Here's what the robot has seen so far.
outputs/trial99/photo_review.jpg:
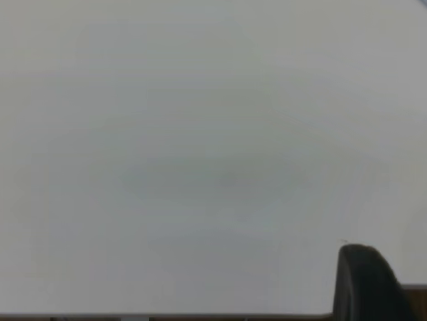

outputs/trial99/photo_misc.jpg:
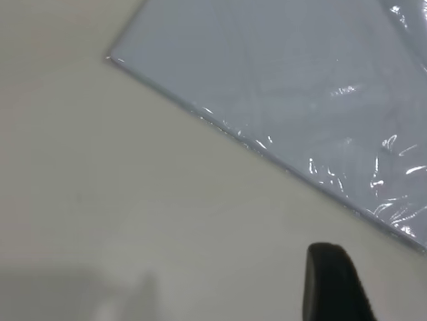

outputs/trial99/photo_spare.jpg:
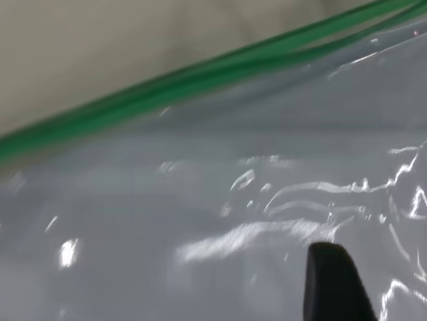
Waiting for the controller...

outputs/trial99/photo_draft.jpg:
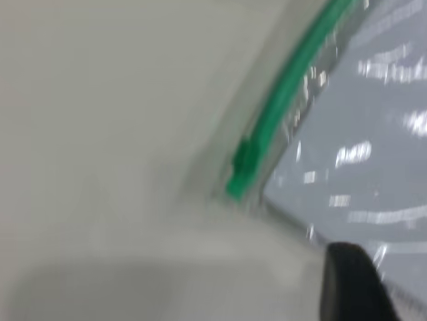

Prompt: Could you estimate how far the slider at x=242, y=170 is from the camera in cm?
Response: 22.8

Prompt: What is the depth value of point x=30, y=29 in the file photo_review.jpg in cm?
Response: 59.8

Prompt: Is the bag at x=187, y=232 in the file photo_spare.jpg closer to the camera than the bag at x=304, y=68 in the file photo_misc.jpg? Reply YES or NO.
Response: YES

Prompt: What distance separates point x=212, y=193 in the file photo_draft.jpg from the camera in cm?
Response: 22.8

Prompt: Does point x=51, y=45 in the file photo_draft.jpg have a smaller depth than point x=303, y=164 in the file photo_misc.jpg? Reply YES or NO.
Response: YES

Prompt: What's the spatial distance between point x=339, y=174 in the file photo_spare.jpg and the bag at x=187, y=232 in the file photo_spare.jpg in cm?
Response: 9.8

